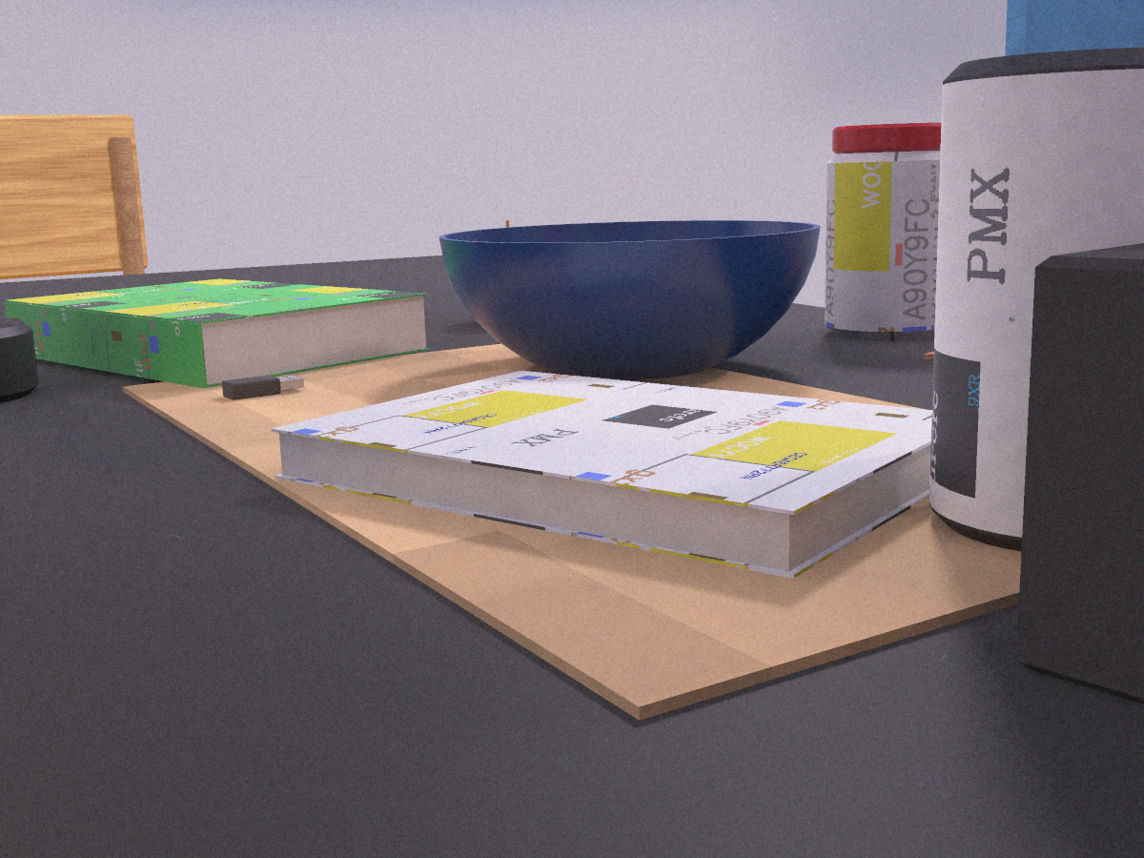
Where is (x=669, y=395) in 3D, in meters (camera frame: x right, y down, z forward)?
(0.035, -0.012, 0.446)

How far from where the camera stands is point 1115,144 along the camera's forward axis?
0.926 ft

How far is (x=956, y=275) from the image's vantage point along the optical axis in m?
0.31

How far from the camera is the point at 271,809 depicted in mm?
203

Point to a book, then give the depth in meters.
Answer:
(222, 329), 0.598 meters

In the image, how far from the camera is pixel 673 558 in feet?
1.04

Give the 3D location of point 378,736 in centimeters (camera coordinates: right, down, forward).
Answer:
(-3.6, 5.7, 22.8)

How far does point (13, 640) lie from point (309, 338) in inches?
14.46

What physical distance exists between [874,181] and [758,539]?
422mm

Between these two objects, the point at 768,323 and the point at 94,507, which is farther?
the point at 768,323

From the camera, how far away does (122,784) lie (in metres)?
0.21

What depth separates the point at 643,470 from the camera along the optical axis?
0.34 meters

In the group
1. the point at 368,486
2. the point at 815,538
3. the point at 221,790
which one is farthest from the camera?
the point at 368,486

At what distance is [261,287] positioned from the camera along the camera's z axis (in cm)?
75.6

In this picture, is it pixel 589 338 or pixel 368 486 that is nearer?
pixel 368 486

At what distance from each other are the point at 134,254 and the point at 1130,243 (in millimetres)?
1572

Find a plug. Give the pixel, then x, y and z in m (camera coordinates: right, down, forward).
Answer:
(259, 386), at (-0.143, -0.019, 0.563)

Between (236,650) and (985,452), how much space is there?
0.19 metres

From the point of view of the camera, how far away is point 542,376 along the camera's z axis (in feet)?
1.62
